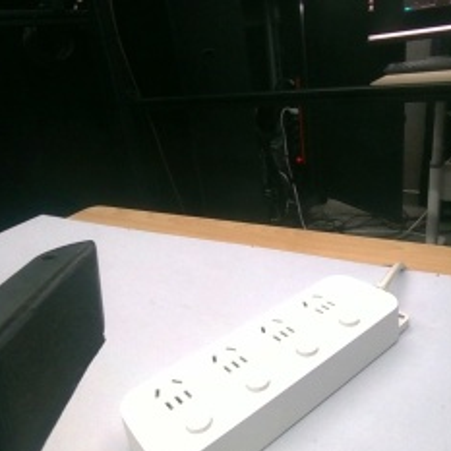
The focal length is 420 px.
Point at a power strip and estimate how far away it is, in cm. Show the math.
Position in the image: (264, 374)
Opposite edges: (237, 329), (292, 425)
Size in pixels = √((292 - 237)² + (425 - 329)²) = 111 px
Actual size ≈ 7.3 cm
Depth = focal length × actual size / size in pixels = 420 × 7.3 / 111 = 27.6 cm
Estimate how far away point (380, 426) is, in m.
0.250
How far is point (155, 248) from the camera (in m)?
0.519
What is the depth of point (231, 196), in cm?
176.7
